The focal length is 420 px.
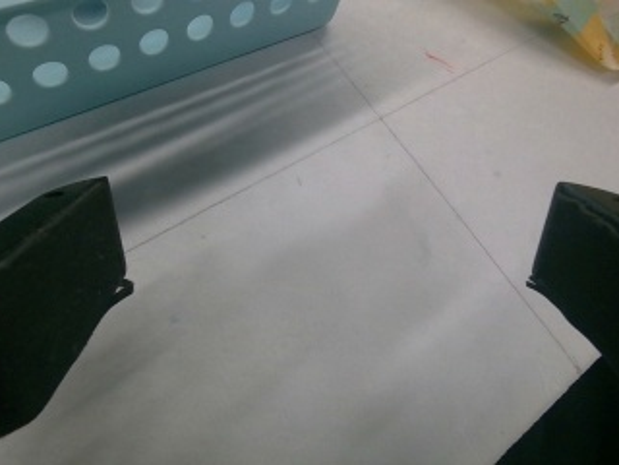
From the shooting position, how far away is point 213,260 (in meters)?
0.126

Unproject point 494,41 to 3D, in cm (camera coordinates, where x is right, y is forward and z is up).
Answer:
(8.1, 18.6, 8.4)

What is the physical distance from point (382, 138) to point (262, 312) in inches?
3.04

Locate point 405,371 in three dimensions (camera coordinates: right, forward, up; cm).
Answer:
(2.8, 12.5, -4.1)

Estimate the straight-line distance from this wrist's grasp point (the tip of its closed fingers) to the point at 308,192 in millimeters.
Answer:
34

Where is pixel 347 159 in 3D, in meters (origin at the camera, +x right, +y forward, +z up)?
(0.013, 0.148, 0.025)

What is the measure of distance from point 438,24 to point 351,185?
3.66 inches

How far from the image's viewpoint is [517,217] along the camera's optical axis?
0.502 ft

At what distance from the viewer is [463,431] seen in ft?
0.399

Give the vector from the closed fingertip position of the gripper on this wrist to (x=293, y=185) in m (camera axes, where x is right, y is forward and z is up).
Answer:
(-0.008, 0.032, 0.011)

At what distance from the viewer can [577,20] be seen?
0.611 feet

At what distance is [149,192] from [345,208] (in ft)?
0.206

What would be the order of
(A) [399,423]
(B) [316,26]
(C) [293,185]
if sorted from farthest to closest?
(B) [316,26], (C) [293,185], (A) [399,423]

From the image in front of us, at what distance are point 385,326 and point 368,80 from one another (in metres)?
0.094

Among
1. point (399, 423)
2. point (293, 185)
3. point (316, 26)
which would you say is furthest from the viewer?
point (316, 26)

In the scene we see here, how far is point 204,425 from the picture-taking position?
109 mm

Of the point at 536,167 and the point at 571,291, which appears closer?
the point at 571,291

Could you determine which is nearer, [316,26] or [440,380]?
[440,380]

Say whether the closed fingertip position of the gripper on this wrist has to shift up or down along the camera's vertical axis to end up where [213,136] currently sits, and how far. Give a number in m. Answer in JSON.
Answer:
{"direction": "up", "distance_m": 0.028}

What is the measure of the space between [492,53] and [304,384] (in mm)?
158

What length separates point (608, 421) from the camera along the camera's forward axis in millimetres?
126

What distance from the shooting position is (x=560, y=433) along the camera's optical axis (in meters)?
0.127

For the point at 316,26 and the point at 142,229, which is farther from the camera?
the point at 316,26

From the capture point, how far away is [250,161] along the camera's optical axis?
0.459 feet

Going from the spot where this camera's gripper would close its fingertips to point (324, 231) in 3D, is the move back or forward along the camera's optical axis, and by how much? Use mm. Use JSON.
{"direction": "forward", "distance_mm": 28}

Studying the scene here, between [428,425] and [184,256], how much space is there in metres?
0.086

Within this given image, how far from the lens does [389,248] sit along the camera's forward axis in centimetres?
13.9
